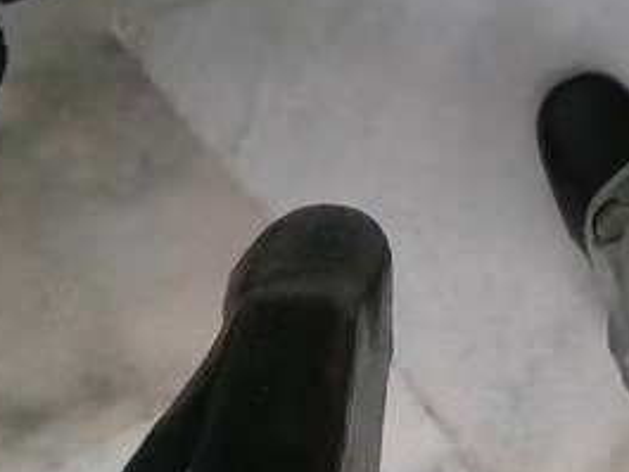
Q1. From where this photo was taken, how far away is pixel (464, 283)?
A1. 62 cm.

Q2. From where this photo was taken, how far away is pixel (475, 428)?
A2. 64 cm.

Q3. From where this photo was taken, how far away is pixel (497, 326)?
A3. 62 cm.

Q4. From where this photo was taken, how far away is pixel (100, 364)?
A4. 68 cm.

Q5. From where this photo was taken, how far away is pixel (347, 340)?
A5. 7 cm.

